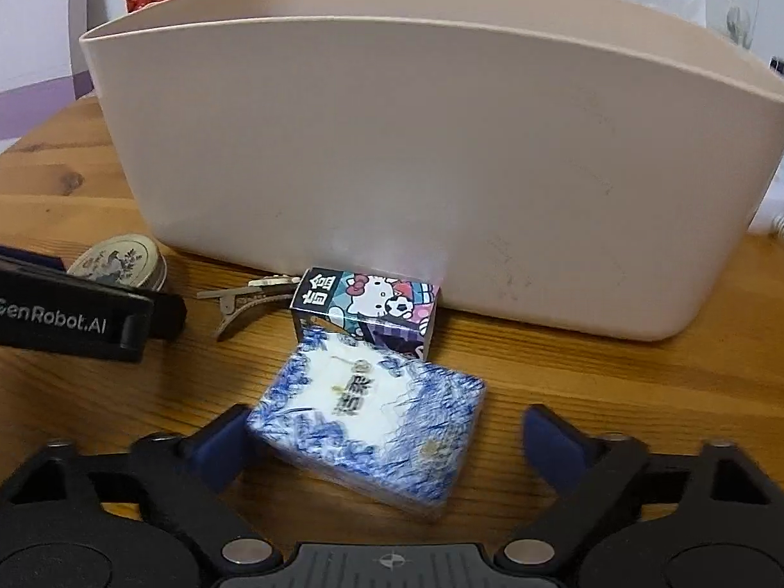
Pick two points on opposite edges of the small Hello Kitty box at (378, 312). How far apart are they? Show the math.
Physical size ≈ 5.3 cm
Edges: (291, 297), (434, 322)
Size in the image = sqrt((434 - 291)^2 + (322 - 297)^2) = 145 px
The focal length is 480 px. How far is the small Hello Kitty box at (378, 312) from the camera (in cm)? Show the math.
Depth = focal length * physical size / size in the image = 480 * 5.3 / 145 = 17.5 cm
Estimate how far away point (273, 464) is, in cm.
15.0
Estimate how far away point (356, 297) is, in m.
0.175
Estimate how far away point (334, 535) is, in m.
0.133
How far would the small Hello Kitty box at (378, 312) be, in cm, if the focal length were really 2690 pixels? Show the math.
Depth = focal length * physical size / size in the image = 2690 * 5.3 / 145 = 98.3 cm
